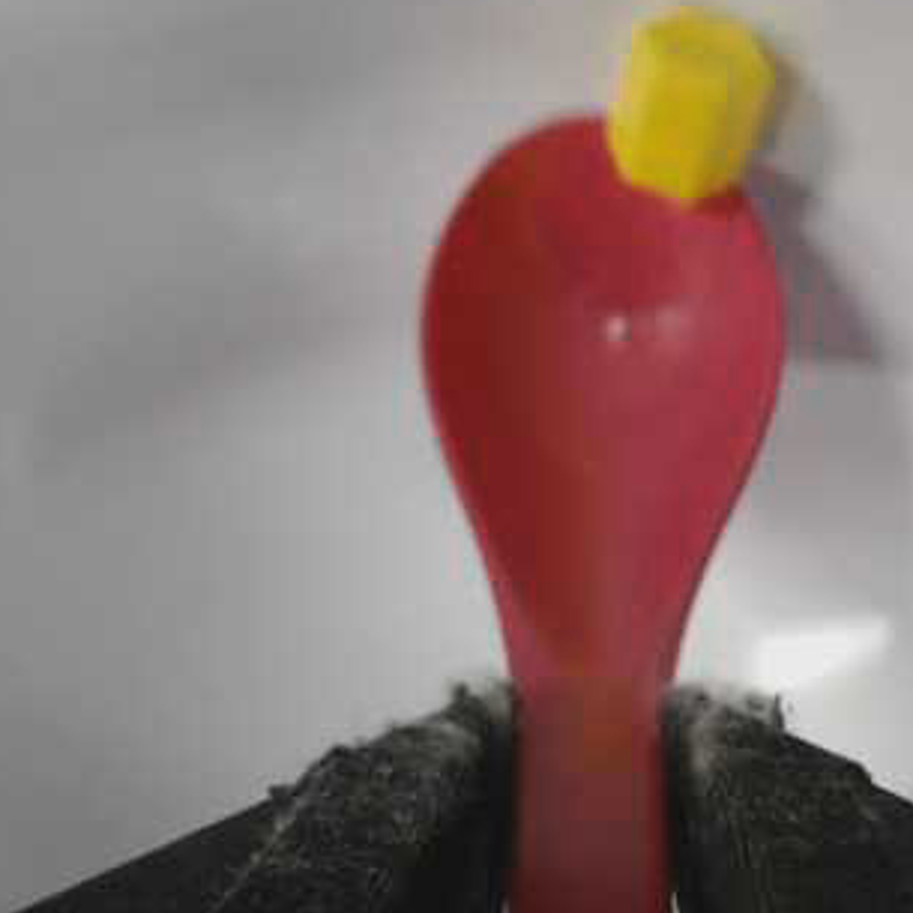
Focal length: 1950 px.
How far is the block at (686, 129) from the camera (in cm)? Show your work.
Actual size ≈ 2.0 cm
Edges: (668, 195), (720, 13)
Size in pixels = √((720 - 668)² + (195 - 13)²) = 189 px
Distance = focal length · actual size / size in pixels = 1950 · 2.0 / 189 = 20.6 cm
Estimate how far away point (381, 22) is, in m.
0.213
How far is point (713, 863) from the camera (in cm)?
11.1
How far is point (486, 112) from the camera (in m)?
0.222
